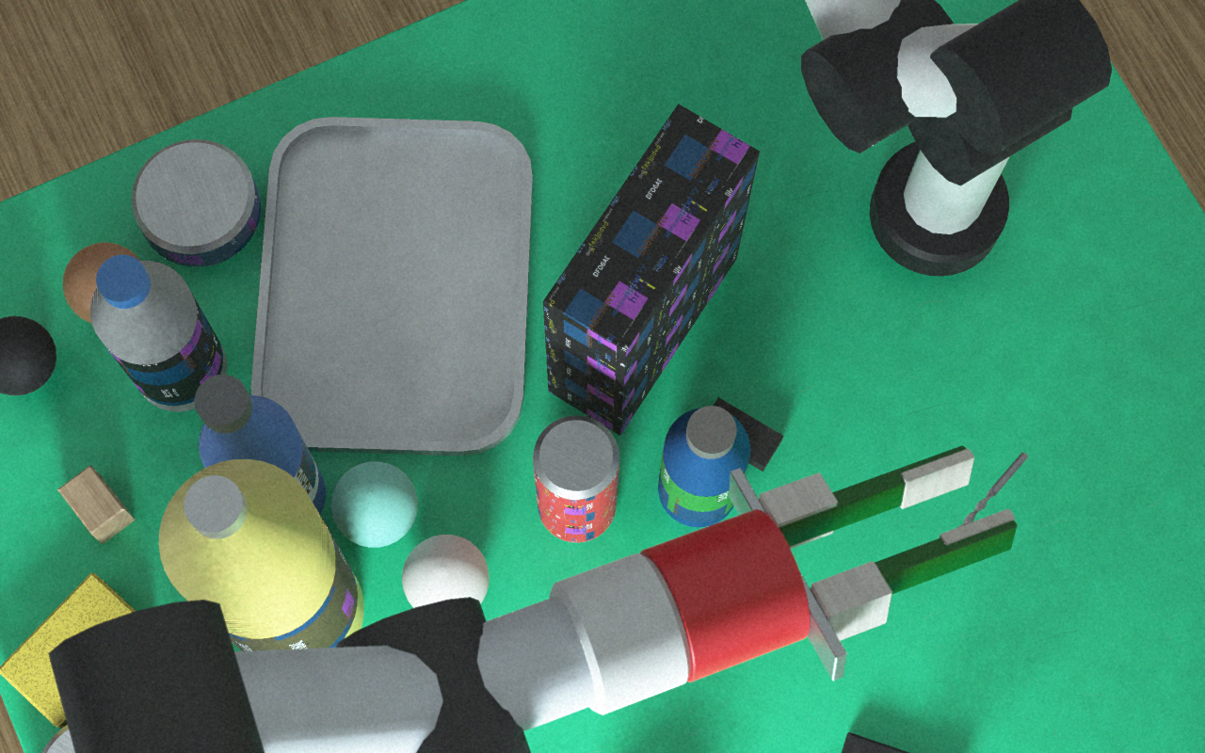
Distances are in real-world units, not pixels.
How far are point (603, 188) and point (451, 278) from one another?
0.416 feet

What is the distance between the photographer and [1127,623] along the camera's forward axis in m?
1.30

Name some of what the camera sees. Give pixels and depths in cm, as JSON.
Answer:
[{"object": "bottle", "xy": [260, 558], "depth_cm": 104.2}, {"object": "tray", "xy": [395, 284], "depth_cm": 136.5}]

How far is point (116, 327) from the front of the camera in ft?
3.95

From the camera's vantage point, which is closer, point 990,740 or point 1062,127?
point 990,740

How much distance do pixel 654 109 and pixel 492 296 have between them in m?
0.18

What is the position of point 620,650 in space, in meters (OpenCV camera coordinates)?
(0.008, 0.125, 0.892)

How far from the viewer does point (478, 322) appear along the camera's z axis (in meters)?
1.36

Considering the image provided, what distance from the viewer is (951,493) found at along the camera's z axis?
1.33 meters

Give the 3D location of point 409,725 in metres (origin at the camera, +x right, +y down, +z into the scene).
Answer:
(-0.084, 0.152, 0.854)

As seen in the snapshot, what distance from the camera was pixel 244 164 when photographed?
1.36 meters

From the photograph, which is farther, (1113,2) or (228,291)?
(1113,2)

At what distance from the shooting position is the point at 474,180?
138.9 cm

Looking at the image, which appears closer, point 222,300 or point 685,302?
point 685,302

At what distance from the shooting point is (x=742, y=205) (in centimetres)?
125.5

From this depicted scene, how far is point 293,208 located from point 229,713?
67.2 centimetres

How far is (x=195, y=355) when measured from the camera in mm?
1266

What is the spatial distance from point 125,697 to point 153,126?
1554 mm
